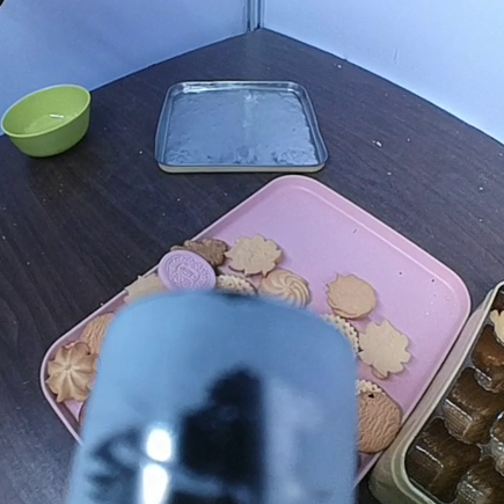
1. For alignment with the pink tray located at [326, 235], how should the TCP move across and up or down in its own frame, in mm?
right 100; down 44
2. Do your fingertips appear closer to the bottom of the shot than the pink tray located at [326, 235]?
yes
